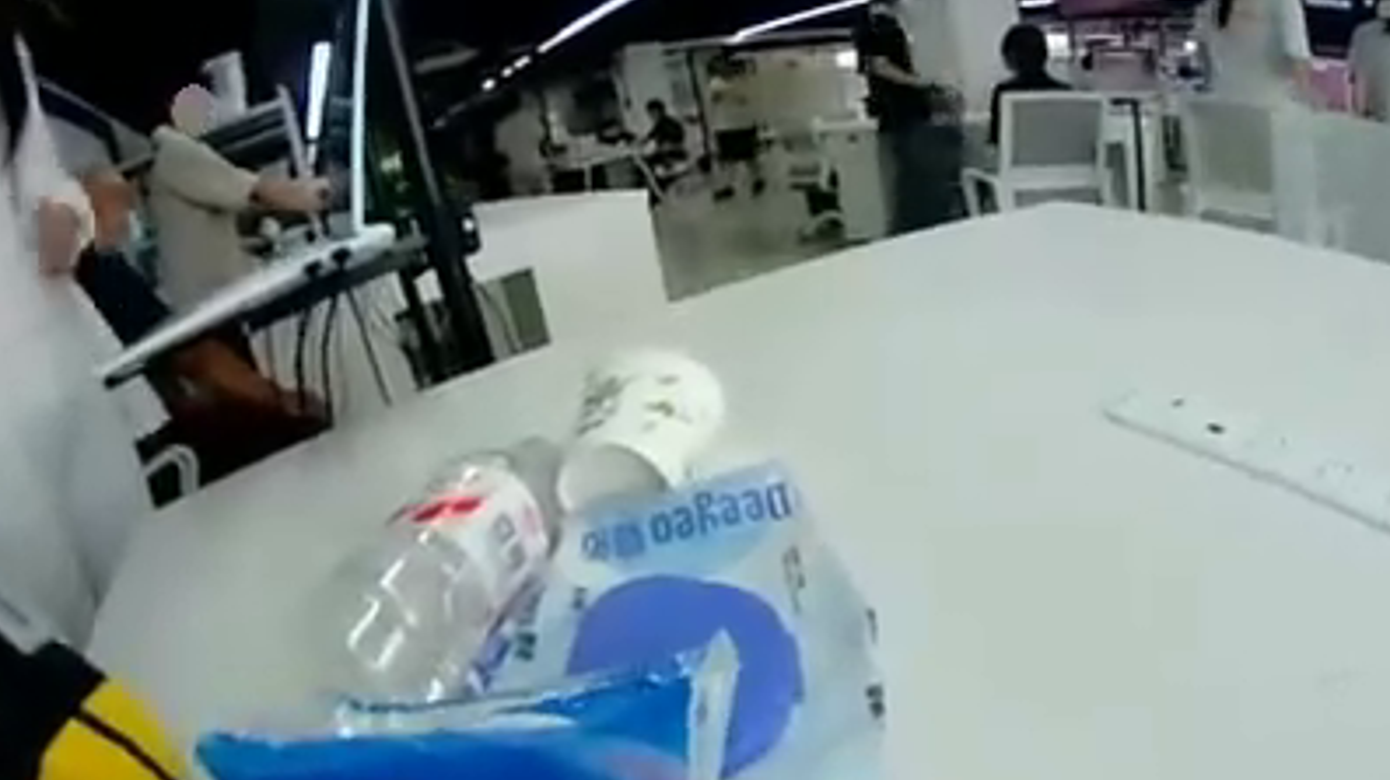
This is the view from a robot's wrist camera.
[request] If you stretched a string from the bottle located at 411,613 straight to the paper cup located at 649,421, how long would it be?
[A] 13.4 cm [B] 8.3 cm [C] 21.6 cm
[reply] A
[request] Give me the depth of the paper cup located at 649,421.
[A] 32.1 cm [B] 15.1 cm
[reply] A
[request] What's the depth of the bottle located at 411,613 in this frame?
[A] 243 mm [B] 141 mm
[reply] A
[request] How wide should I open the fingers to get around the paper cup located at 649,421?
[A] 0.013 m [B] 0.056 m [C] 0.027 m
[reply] B
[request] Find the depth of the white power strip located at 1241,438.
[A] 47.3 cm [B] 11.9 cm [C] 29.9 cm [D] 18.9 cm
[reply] C
